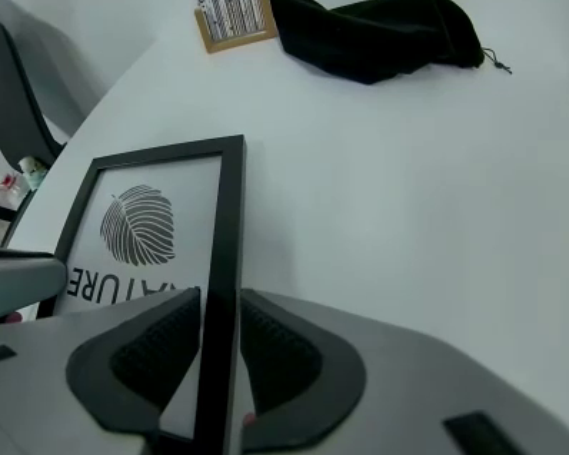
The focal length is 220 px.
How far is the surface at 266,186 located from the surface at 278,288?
6.7 cm.
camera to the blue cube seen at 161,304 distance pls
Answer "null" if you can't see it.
null
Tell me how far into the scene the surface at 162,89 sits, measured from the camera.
20.4 cm.
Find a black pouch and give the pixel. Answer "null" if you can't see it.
373,32
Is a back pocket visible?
No.
